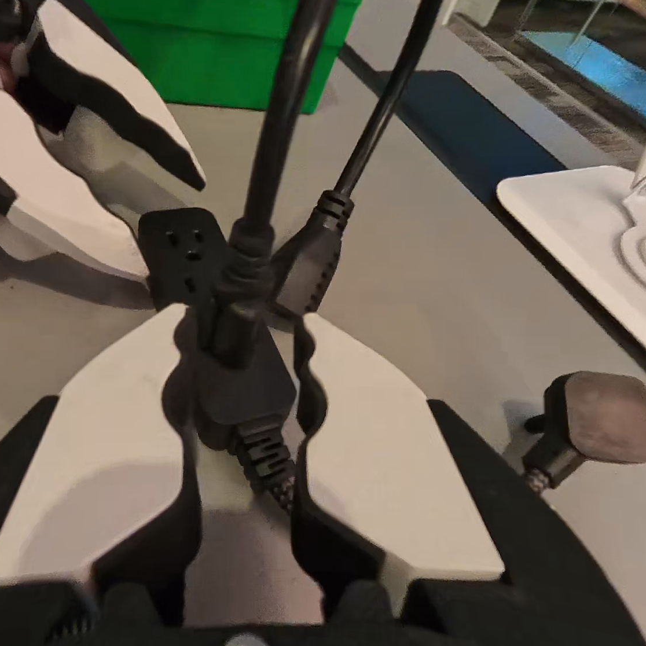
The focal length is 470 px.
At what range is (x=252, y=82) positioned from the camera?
12.95 inches

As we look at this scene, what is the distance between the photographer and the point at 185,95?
1.059ft

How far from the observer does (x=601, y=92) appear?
2.927 meters

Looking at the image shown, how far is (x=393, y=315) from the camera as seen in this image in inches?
10.17

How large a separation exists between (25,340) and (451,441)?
7.03 inches

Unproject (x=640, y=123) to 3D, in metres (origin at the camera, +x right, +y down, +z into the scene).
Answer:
(1.618, -1.042, 2.785)

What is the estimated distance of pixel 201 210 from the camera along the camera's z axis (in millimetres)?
229

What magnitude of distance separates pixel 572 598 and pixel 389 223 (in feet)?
0.861

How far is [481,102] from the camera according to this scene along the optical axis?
0.464m

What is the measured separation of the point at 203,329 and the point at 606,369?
0.734 feet

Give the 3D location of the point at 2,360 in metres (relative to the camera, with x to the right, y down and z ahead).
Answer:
(-0.134, 0.016, 0.174)

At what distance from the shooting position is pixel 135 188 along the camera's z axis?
0.854 ft

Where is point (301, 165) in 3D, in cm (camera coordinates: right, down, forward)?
(-1.8, -10.7, 32.3)

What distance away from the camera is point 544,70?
301.1cm

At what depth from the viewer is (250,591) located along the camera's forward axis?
0.505ft
